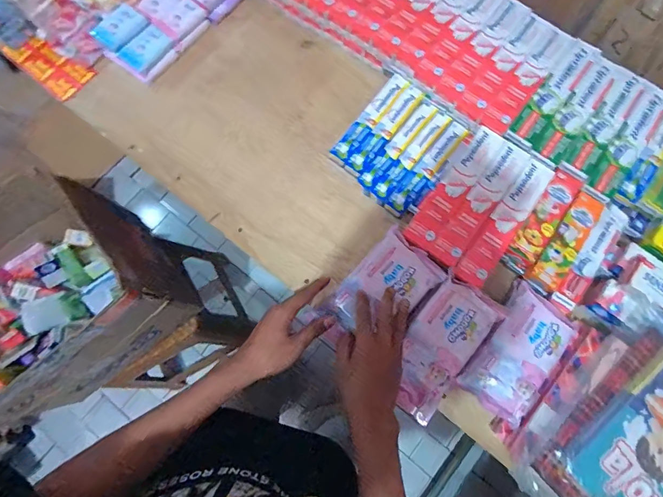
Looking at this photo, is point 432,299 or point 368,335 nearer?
point 368,335

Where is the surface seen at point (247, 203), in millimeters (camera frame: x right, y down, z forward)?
(-137, -77, 683)

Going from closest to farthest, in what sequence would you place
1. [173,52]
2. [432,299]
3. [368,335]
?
[368,335], [432,299], [173,52]

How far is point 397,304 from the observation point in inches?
21.96

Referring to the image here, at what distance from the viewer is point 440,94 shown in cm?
64.0

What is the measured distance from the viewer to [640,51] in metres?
0.601

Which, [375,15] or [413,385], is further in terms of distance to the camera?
[375,15]

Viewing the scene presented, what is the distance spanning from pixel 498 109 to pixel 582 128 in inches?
5.32

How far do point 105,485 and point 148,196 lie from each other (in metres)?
1.269

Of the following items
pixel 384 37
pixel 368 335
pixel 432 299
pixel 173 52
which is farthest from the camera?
pixel 173 52

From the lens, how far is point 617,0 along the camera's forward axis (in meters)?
0.581

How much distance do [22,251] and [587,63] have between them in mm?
1126

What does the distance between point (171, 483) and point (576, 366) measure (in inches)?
20.44

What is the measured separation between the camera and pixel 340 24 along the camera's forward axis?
2.243ft

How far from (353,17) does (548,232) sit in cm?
47.8

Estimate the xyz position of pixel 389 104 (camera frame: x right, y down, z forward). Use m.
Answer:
(0.102, -0.249, 0.678)

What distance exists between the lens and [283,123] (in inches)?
28.66

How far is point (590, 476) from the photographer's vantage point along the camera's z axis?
448 mm

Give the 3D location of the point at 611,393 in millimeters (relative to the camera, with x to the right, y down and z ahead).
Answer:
(351, 181, 482)

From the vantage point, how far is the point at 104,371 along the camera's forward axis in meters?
0.863

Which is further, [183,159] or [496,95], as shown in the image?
[183,159]

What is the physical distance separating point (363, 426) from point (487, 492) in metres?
1.049

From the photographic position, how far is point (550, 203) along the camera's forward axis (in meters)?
0.580
